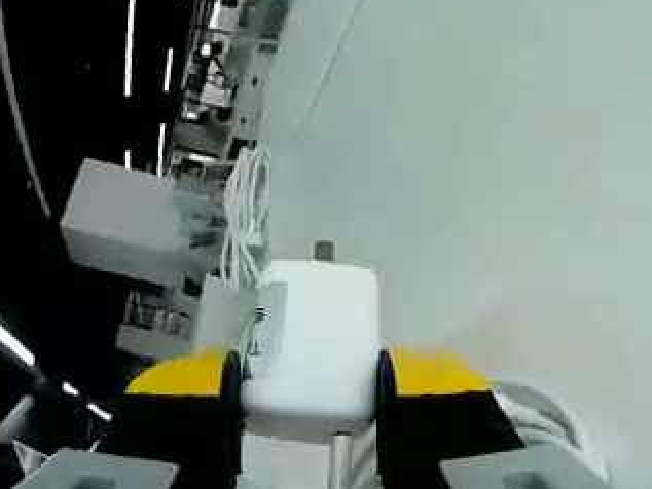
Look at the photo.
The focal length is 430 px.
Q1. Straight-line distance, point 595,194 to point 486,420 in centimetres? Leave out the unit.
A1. 5.9

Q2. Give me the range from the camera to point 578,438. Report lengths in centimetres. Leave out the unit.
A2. 8.2

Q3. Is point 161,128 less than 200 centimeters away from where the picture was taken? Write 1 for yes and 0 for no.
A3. 0

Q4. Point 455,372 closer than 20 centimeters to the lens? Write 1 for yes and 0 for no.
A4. 1

